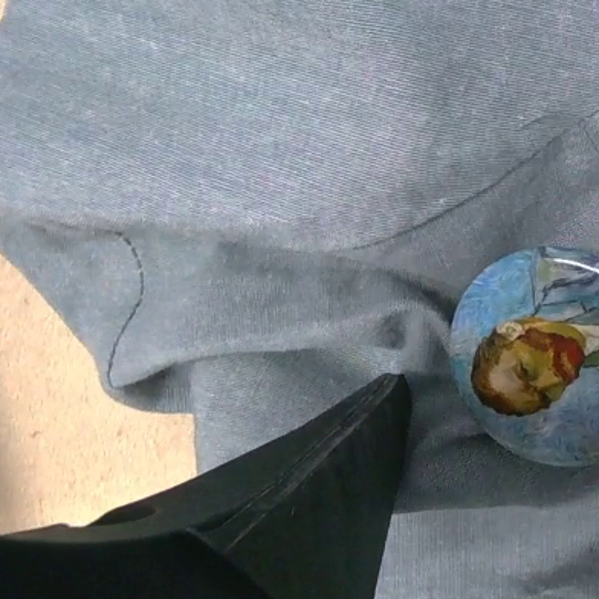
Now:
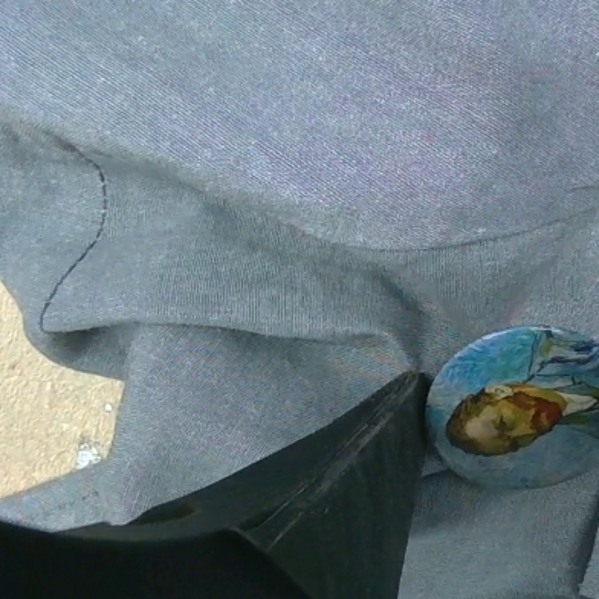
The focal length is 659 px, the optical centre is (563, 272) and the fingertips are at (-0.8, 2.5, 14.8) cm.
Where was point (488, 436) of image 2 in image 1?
[514, 389]
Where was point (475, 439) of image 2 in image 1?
[502, 393]
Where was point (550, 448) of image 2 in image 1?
[585, 401]
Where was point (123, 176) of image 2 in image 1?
[143, 236]
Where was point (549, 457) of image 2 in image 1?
[587, 414]
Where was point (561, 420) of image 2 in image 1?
[586, 362]
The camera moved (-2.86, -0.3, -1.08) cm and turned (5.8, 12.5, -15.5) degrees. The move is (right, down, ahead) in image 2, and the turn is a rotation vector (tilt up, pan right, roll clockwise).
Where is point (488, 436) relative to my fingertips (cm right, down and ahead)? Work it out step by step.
Same point in image 1: (514, 389)
Lens distortion: small
With the camera's turn undone = (514, 389) rotated by (-5.8, -12.5, 15.5) degrees = (322, 427)
Parallax in x = 322 - 488 = -166 px
Pixels from centre = 322 - 563 = -241 px
Depth = (focal length * move right - pixels from centre * move ahead) / parallax = (659 * (-2.86) - (-241) * (-1.08)) / (-166) = (-1884.74 - 260.28) / (-166) = -2145.02 / (-166) = 12.9 cm
Right of the camera = (x - centre x) * depth / focal length = (488 - 563) * 12.9 / 659 = -1.5 cm
Down from the camera = (y - centre y) * depth / focal length = (436 - 272) * 12.9 / 659 = 3.2 cm
Offset = (right, down, depth) - fingertips = (-1.5, 3.2, 12.9) - (-0.8, 2.5, 14.8) = (-0.7, 0.7, -1.9) cm
If I closed now, would that point be between the fingertips? yes
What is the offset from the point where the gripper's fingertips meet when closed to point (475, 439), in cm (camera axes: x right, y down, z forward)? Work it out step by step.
Same point in image 1: (502, 393)
Lens distortion: small
With the camera's turn undone = (502, 393) rotated by (-5.8, -12.5, 15.5) degrees = (307, 428)
Parallax in x = 307 - 475 = -168 px
Pixels from centre = 307 - 563 = -256 px
Depth = (focal length * move right - pixels from centre * move ahead) / parallax = (659 * (-2.86) - (-256) * (-1.08)) / (-168) = (-1884.74 - 276.48) / (-168) = -2161.22 / (-168) = 12.9 cm
Right of the camera = (x - centre x) * depth / focal length = (475 - 563) * 12.9 / 659 = -1.7 cm
Down from the camera = (y - centre y) * depth / focal length = (439 - 272) * 12.9 / 659 = 3.3 cm
Offset = (right, down, depth) - fingertips = (-1.7, 3.3, 12.9) - (-0.8, 2.5, 14.8) = (-0.9, 0.8, -1.9) cm
If I closed now, would that point be between the fingertips? yes
